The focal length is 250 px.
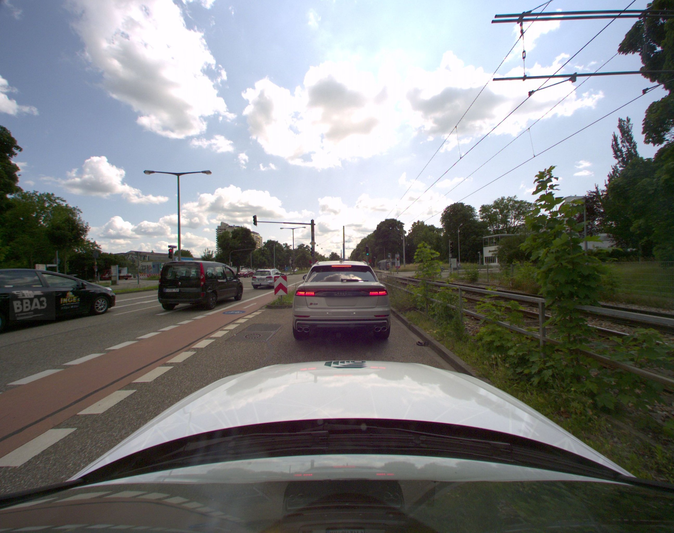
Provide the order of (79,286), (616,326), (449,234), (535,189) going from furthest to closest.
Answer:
1. (449,234)
2. (79,286)
3. (616,326)
4. (535,189)

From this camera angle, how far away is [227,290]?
10.3 metres

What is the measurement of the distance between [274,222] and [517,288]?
1869 cm

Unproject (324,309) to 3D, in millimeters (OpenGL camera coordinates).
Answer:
(-311, -792, -4565)

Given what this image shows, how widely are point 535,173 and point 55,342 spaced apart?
8.88 metres

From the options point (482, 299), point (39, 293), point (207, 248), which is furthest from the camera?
point (207, 248)

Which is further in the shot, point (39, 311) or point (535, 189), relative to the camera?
point (39, 311)

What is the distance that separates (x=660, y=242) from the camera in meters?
10.5

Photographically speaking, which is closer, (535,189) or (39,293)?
(535,189)

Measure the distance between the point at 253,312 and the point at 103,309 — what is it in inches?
200

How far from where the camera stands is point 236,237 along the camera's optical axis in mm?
63471

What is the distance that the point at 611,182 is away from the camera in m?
11.1

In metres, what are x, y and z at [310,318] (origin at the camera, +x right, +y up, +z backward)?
(-0.56, -0.96, -4.59)

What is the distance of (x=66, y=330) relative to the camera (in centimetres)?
636

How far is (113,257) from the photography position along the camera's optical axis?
185 feet

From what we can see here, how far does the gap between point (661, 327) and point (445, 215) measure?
70.8 meters

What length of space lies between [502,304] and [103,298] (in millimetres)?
11565

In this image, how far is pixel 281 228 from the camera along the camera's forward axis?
183 ft

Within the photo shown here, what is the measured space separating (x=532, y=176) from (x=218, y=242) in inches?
2476

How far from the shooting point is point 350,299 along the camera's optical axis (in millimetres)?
4618

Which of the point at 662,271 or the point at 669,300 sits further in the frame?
the point at 662,271

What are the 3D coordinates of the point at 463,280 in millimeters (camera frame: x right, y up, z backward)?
(10078, -1247, -20905)

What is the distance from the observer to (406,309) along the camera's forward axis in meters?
7.80
